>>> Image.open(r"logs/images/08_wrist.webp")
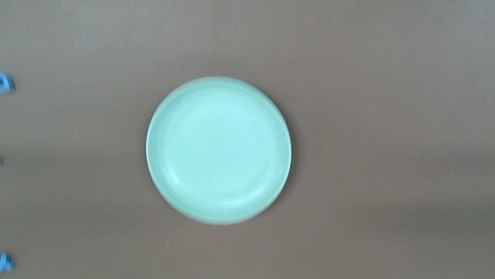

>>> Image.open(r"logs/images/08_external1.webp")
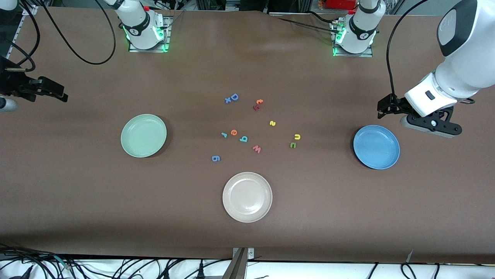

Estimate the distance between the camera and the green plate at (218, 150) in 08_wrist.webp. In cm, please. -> around 55.2 cm
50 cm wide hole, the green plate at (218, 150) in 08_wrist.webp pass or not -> yes
